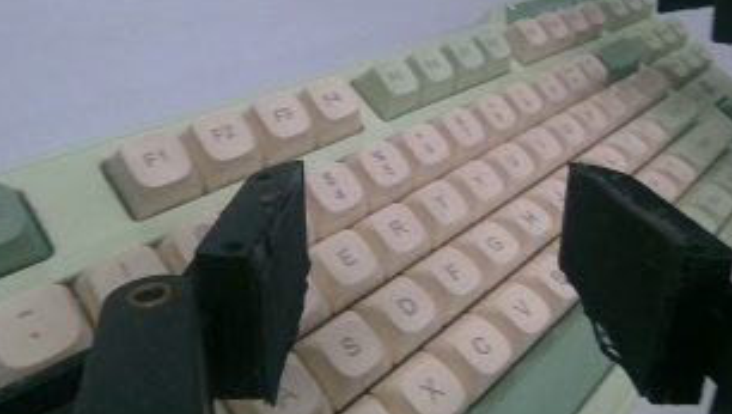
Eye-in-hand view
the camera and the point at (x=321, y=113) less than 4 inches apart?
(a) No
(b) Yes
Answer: a
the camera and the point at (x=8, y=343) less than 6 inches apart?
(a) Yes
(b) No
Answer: a
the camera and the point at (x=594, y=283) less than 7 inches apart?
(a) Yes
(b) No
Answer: a
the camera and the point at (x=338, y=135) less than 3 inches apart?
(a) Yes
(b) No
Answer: b
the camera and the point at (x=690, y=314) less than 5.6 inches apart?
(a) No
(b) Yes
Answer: b
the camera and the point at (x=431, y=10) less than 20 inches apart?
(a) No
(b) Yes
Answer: b
